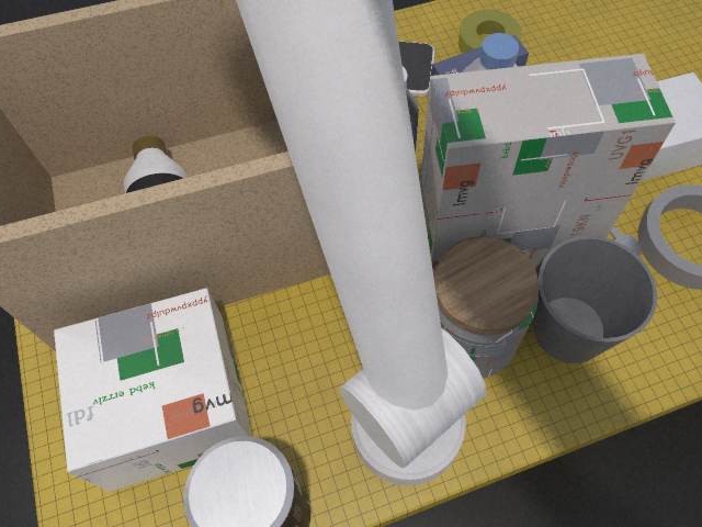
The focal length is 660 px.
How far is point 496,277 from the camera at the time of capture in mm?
474

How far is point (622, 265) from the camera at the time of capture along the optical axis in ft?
1.701

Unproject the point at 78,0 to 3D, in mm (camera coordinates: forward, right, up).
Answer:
(1917, -772, 746)

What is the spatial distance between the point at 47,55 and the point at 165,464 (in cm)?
33.7

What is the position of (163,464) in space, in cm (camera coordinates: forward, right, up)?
(50.2, -13.9, -15.1)

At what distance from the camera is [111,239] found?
0.461 meters

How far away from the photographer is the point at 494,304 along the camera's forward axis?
1.523 feet

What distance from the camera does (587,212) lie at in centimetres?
49.1

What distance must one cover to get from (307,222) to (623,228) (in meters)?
0.309

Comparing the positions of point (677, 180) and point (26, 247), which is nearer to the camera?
point (26, 247)

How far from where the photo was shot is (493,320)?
18.06 inches

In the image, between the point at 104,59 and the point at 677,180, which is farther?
the point at 677,180

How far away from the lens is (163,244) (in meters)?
0.484

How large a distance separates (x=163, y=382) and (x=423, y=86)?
408 mm

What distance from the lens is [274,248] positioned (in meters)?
0.536

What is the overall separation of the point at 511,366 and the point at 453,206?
17.1 cm

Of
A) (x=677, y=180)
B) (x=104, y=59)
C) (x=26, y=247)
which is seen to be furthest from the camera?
(x=677, y=180)

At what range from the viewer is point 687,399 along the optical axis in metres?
0.534

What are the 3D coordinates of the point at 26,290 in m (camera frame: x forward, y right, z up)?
(0.482, -0.230, -0.019)

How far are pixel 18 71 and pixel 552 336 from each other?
47.9 cm

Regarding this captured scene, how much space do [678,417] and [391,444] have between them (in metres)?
1.101

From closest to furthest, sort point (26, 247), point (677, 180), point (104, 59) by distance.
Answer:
point (26, 247)
point (104, 59)
point (677, 180)
